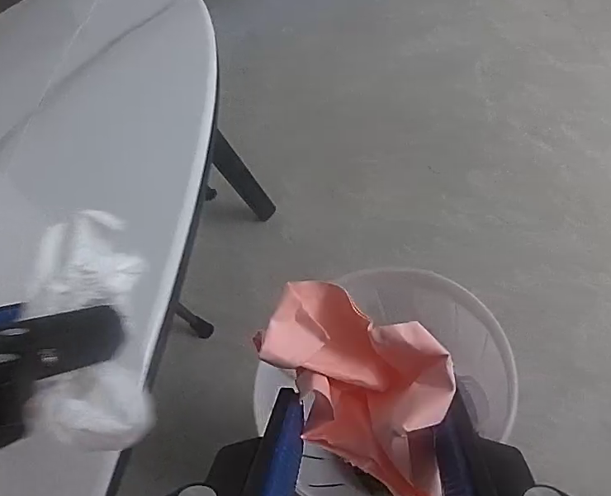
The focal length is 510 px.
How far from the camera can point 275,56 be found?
1707 millimetres

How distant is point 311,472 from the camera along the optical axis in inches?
19.30

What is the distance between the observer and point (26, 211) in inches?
15.80

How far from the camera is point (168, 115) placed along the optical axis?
1.300 feet

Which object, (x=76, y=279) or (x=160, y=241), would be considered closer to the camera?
(x=76, y=279)

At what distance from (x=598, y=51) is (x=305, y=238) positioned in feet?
3.488

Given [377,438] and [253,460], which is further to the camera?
[377,438]

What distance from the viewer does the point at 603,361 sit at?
861mm

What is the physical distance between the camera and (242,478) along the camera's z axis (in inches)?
3.26

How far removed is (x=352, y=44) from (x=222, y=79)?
0.471 m

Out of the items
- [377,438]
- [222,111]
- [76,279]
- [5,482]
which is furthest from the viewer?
[222,111]

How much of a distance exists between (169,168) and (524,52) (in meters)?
1.377

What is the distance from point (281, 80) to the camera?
161.5 centimetres

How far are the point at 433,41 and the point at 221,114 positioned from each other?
0.720 metres

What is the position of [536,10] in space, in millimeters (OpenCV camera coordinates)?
(757, -826, 1471)

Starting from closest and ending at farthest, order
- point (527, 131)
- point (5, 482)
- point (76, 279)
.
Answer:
point (76, 279)
point (5, 482)
point (527, 131)

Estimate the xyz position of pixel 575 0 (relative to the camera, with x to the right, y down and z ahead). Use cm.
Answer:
(91.1, -89.1, 145.1)

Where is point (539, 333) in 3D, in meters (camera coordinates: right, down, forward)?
(0.468, 0.171, 0.937)

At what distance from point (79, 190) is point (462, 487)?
0.384m

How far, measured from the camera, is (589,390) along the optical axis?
33.21 inches

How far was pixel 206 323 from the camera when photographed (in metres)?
1.181

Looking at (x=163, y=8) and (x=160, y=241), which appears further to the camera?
(x=163, y=8)

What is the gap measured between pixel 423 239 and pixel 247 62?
1.009 metres
